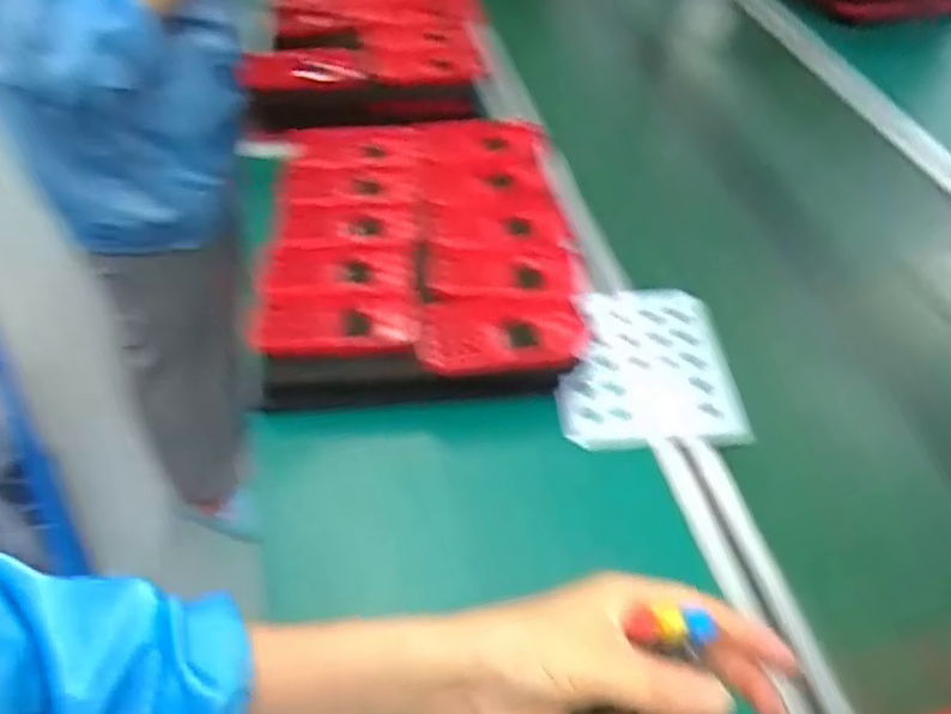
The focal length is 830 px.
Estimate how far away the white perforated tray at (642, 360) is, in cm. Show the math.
Opposite edges: (556, 401), (743, 403)
Physical size ≈ 15.5 cm
Size in the image = √((743 − 556)² + (403 − 401)²) = 187 px
Distance = focal length × physical size ÷ size in the image = 830 × 15.5 ÷ 187 = 68.8 cm
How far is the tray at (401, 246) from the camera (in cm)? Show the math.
Opposite edges: (261, 274), (584, 272)
Physical size ≈ 29.5 cm
Size in the image = √((584 − 261)² + (274 − 272)²) = 323 px
Distance = focal length × physical size ÷ size in the image = 830 × 29.5 ÷ 323 = 75.8 cm
